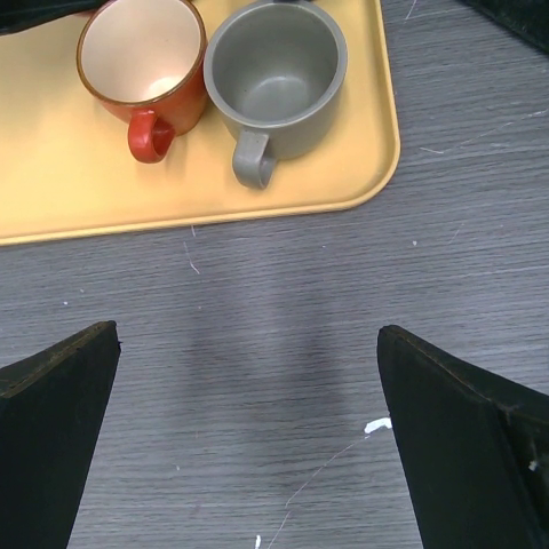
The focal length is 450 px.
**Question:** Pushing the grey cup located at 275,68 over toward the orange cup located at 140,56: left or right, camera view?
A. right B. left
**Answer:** B. left

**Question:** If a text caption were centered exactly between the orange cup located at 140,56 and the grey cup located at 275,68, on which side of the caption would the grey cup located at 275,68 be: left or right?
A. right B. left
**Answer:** A. right

